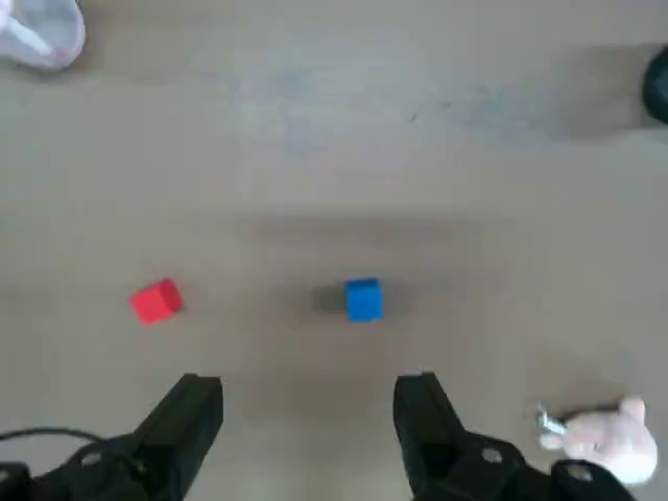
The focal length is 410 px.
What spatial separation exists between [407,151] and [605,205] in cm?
22.5

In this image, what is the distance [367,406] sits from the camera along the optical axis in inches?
19.38

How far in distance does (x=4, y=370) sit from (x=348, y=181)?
1.533 ft

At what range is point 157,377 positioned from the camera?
1.584ft

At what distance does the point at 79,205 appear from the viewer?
435 mm

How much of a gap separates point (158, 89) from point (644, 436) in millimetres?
644

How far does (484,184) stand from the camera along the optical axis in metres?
0.430

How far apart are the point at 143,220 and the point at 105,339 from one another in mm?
154

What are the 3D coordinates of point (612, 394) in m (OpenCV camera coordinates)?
(0.335, 0.170, 0.487)

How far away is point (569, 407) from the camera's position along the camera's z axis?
49.2 centimetres

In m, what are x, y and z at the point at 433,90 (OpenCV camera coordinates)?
(0.098, -0.167, 0.408)

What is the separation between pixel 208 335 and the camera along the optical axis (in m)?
0.471

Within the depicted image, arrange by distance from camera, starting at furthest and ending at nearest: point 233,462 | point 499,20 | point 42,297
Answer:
point 233,462 → point 42,297 → point 499,20

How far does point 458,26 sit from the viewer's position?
394 mm

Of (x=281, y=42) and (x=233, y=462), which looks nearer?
(x=281, y=42)

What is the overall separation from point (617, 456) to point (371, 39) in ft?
1.682

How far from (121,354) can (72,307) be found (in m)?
0.077

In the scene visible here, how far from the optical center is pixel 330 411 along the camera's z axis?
0.493 metres

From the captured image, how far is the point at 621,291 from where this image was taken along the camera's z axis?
0.458 meters

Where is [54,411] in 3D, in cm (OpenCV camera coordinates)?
(-34.9, 19.4, 49.4)

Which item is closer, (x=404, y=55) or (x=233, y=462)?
(x=404, y=55)

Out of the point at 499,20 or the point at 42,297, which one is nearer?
the point at 499,20

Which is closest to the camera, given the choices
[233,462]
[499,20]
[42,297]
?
[499,20]
